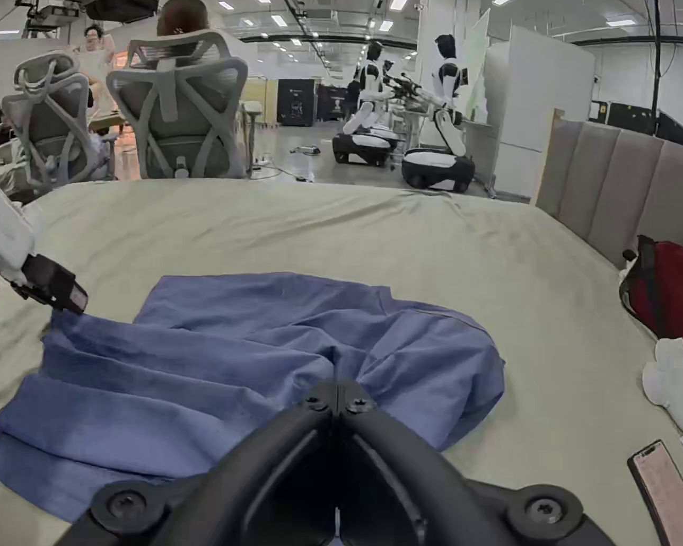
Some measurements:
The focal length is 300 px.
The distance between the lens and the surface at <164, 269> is 46 cm.
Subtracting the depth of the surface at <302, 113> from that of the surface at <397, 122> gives -325 cm.
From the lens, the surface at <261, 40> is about 604 cm away.
